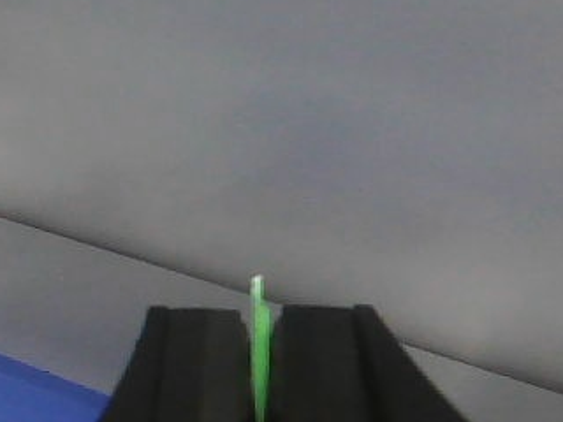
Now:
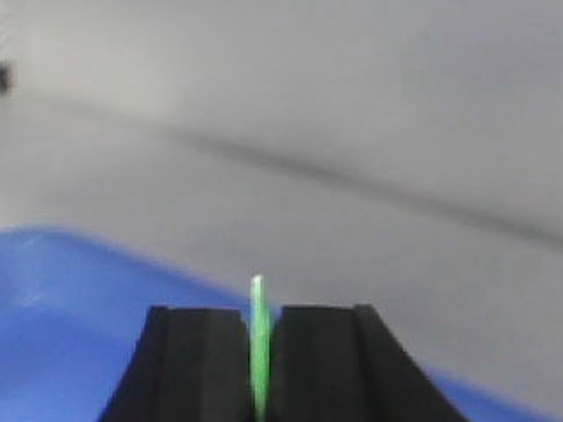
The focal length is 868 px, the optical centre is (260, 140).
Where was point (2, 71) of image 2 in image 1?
out of view
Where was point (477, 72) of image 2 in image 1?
[255, 167]
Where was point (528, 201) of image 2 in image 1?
[296, 277]
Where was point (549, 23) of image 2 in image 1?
[310, 130]
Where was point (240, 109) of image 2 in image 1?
[51, 190]
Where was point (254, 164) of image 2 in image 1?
[63, 240]
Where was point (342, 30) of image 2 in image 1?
[143, 125]
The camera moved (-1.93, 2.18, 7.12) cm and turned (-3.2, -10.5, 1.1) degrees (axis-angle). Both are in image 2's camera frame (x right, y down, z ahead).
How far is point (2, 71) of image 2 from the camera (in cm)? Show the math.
Match in image 1: out of view, so can't triangulate
Estimated depth ≈ 69.3 cm
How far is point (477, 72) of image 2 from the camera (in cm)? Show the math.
Match in image 1: (255, 167)
Lens distortion: small
Without the rotation = (255, 167) rotated by (3.2, 10.5, -1.1) degrees = (416, 117)
Disparity in x = 416 − 477 = -61 px
Pixels from centre = 416 − 260 = 156 px
Depth = (focal length × move right − pixels from centre × move ahead) / disparity = (868 × (-1.93) − 156 × 7.12) / (-61) = (-1675.24 − 1110.72) / (-61) = -2785.96 / (-61) = 45.7 cm
